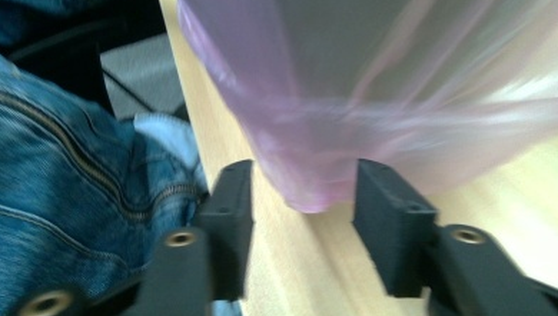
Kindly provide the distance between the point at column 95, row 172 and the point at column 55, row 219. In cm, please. It's about 4.9 centimetres.
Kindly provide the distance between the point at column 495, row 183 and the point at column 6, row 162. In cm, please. It's about 26.9 centimetres.
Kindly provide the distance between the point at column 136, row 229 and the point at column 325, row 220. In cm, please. It's about 13.8 centimetres.
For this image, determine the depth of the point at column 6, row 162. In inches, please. It's roughly 6.0 inches from the lens.
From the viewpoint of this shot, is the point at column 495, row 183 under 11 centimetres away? No.
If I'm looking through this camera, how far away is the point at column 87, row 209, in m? Roughly 0.187 metres.
